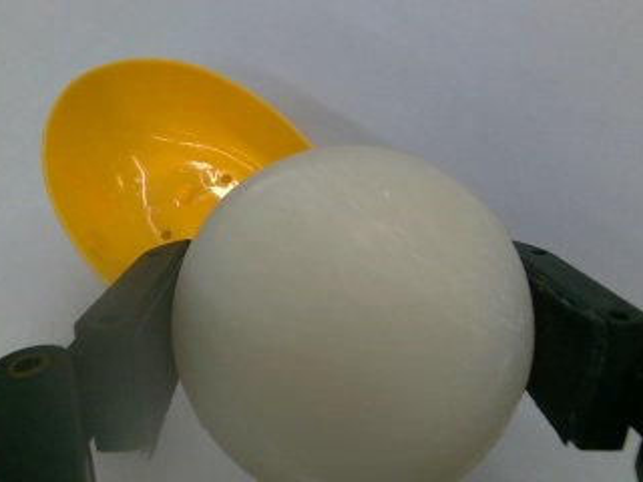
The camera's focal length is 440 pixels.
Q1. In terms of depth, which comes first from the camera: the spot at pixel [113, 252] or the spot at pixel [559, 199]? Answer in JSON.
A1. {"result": "spot at pixel [113, 252]"}

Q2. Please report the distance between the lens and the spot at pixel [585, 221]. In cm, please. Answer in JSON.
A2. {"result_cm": 18.3}

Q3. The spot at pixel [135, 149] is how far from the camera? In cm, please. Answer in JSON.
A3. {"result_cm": 16.5}

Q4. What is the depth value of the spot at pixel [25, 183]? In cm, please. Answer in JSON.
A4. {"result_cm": 20.9}

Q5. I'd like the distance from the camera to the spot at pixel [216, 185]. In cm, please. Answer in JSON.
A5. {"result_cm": 16.8}

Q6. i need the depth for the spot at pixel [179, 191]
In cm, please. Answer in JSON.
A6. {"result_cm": 16.7}

